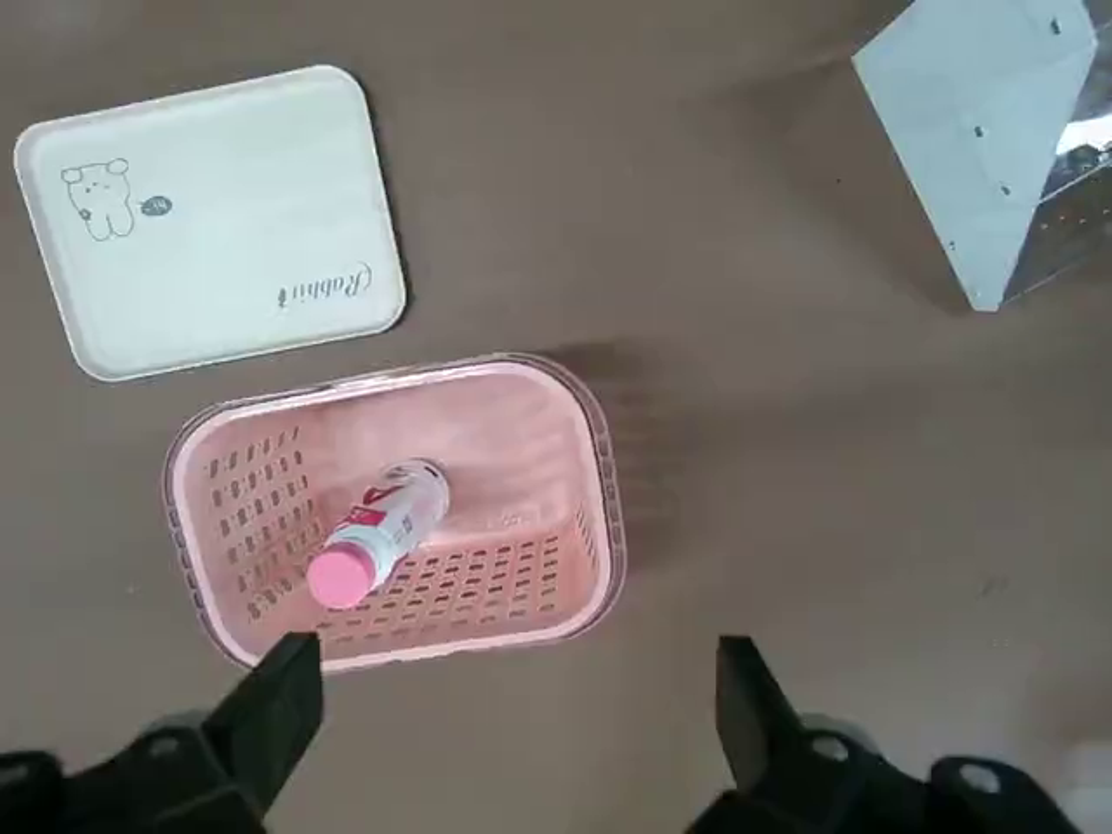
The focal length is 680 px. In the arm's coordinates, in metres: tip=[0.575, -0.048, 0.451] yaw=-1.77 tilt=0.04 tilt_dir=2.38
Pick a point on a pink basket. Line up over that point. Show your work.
Pink basket: pixel (523, 565)
Where the gripper would land: (568, 403)
Error right in the image ≈ -0.035 m
Error up in the image ≈ -0.128 m
Image right, in the arm's axes = (cos(yaw), sin(yaw)) = (cos(-1.77), sin(-1.77)) = (-0.198, -0.980)
Image up, in the arm's axes = (-sin(yaw), cos(yaw)) = (0.980, -0.198)
Move = error right × image right + error up × image up = -0.035 × (-0.198, -0.980) + (-0.128) × (0.980, -0.198) = (-0.119, 0.060) m
Goal = tip + move = (0.575, -0.048) + (-0.119, 0.060) = (0.456, 0.012) m
Length of the move = √((-0.119)² + 0.060²) = 0.133 m
Already lined up (within 0.02 m)? 0.133 ≥ 0.02, so no
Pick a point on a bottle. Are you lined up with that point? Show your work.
Bottle: pixel (403, 504)
Where the gripper would land: (568, 403)
Error right in the image ≈ -0.120 m
Error up in the image ≈ -0.062 m
Image right, in the arm's axes = (cos(yaw), sin(yaw)) = (cos(-1.77), sin(-1.77)) = (-0.198, -0.980)
Image up, in the arm's axes = (-sin(yaw), cos(yaw)) = (0.980, -0.198)
Move = error right × image right + error up × image up = -0.120 × (-0.198, -0.980) + (-0.062) × (0.980, -0.198) = (-0.037, 0.130) m
Goal = tip + move = (0.575, -0.048) + (-0.037, 0.130) = (0.538, 0.082) m
Length of the move = √((-0.037)² + 0.130²) = 0.135 m
Lined up (within 0.02 m)? 0.135 ≥ 0.02, so no
